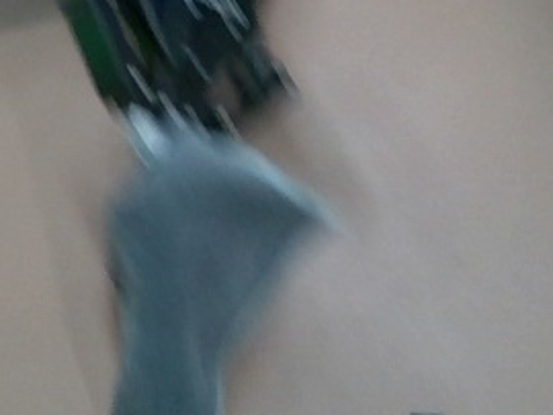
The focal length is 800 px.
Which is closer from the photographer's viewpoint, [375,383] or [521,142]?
[375,383]

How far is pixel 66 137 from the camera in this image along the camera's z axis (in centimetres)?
61.6

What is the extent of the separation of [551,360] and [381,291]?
0.123 metres

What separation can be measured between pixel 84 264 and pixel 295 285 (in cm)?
15.6

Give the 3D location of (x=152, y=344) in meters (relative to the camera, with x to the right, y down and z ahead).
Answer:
(-0.082, 0.090, 0.529)

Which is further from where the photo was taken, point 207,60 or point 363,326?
point 363,326

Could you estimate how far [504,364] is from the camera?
56.0 centimetres

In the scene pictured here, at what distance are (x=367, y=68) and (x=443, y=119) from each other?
0.235ft

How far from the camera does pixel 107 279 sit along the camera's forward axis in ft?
1.912

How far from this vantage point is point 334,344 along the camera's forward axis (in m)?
0.566

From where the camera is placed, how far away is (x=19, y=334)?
22.53 inches

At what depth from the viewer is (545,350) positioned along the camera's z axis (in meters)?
0.562

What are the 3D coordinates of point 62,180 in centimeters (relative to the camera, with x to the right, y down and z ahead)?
(-16.6, -2.1, 60.6)

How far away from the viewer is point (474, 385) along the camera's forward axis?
0.557 meters

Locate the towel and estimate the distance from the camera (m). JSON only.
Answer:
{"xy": [185, 309], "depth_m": 0.524}

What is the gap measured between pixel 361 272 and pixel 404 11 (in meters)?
0.220

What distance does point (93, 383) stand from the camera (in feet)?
1.841
